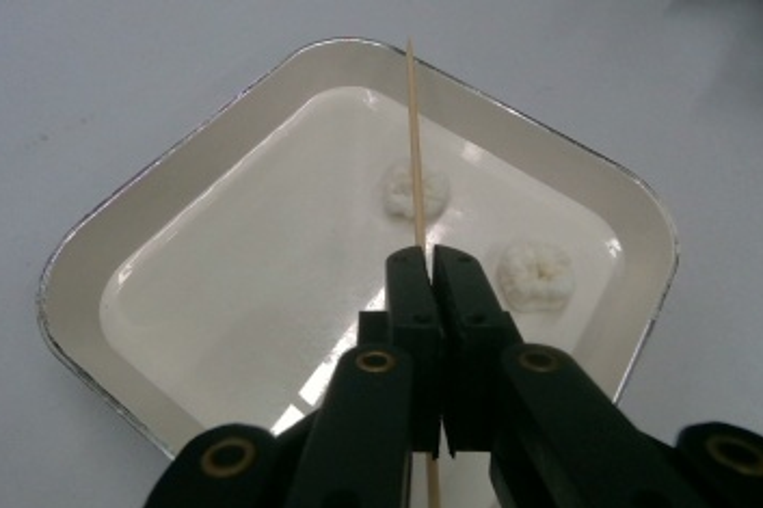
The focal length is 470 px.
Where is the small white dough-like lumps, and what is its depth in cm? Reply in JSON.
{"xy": [534, 273], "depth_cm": 14.6}
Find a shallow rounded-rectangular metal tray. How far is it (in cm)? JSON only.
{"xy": [83, 273], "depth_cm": 13.6}
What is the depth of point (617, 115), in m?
0.20
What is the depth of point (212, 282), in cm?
14.8
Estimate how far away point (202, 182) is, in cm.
16.1
